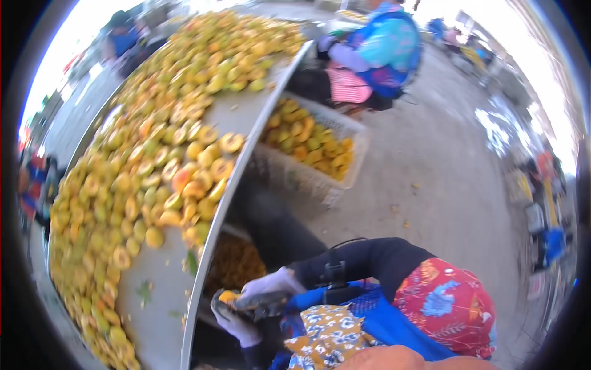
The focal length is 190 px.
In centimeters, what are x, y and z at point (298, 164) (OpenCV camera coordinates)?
(-2.1, -7.3, 74.5)

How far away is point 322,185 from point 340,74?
51.4 cm

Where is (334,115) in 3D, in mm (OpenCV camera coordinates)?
(156, -351, 922)

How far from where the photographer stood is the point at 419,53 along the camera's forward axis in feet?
1.918

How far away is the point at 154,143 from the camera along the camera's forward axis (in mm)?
474

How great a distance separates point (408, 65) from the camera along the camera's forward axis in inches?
25.04

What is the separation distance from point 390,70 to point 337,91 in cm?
26.9

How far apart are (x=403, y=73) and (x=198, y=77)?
925 millimetres

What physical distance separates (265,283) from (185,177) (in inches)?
13.85

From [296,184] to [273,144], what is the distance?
20.0 centimetres

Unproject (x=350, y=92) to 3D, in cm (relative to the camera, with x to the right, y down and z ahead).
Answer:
(21.0, -40.9, 76.5)

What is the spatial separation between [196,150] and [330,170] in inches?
22.74

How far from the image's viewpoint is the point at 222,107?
2.020ft

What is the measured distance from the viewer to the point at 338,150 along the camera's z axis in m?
0.923

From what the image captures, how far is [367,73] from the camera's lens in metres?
0.704

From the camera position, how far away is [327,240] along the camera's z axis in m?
0.844

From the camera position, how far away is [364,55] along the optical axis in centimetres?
61.7

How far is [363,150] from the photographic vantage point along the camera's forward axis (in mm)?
782
